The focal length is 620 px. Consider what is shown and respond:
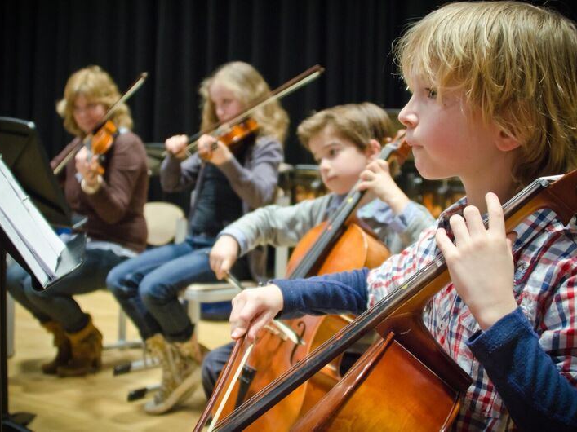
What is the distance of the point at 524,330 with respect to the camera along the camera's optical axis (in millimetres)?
607

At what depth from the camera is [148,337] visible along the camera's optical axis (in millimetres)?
1960

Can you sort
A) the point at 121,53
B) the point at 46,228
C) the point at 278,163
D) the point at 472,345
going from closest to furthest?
the point at 472,345 → the point at 46,228 → the point at 278,163 → the point at 121,53

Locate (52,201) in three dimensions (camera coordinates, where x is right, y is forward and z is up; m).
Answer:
(-0.66, 1.75, 0.04)

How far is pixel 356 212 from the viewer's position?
5.03ft

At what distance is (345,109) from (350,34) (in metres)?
1.78

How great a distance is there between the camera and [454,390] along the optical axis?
70cm

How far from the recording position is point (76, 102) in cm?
247

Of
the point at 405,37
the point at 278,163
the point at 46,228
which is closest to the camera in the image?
the point at 405,37

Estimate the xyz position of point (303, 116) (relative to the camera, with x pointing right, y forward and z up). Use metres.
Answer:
(0.08, 3.54, 0.56)

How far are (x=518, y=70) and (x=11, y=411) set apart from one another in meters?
1.73

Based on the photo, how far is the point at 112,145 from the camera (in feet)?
7.57

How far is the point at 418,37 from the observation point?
811mm

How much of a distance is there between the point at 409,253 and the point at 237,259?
1.15 meters

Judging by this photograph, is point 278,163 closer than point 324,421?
No

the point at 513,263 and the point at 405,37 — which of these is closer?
the point at 513,263

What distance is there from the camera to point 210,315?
2.99 m

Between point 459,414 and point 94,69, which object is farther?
point 94,69

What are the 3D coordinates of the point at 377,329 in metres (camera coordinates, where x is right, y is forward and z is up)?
(0.10, 0.72, -0.13)

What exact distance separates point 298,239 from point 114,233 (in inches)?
31.6

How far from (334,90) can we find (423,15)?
0.63m

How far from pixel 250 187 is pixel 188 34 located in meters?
2.17

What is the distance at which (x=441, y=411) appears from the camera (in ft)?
2.24
